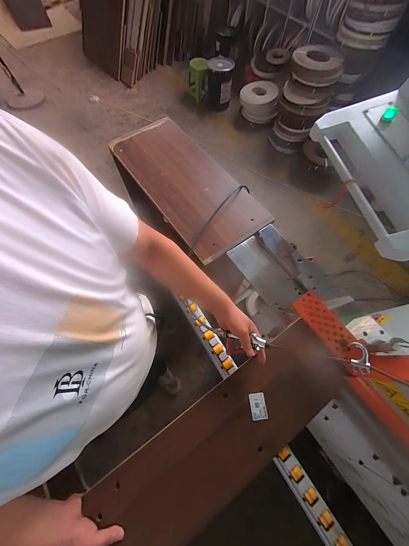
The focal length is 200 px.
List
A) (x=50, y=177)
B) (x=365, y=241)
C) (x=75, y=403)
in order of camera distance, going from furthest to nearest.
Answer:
(x=365, y=241) > (x=75, y=403) > (x=50, y=177)

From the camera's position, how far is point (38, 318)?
0.191m

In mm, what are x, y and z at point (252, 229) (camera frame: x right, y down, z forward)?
(186, -168, 771)

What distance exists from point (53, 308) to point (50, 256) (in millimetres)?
53

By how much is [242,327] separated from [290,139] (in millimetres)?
2337

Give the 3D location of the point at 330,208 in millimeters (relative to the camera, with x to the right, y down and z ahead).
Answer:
(1197, -612, 1903)

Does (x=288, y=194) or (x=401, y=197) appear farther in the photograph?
(x=288, y=194)

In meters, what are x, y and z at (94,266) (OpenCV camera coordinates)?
(-0.141, -0.008, 0.258)

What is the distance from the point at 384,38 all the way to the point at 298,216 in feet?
4.927

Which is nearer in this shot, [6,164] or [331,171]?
[6,164]

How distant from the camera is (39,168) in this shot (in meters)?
0.209

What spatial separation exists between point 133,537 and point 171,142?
132.3 centimetres

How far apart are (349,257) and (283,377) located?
5.279 feet

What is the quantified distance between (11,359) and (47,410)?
0.252 feet

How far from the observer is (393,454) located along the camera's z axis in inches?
21.00

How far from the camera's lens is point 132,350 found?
34.2cm

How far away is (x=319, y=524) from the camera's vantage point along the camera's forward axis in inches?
18.39

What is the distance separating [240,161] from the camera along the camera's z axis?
220.9 cm

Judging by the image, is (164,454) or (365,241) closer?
(164,454)

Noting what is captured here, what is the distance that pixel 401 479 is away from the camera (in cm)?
55.1

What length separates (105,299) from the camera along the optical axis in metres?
0.263

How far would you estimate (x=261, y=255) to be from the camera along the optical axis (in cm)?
73.9

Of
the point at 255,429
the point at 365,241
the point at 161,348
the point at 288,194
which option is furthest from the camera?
the point at 288,194
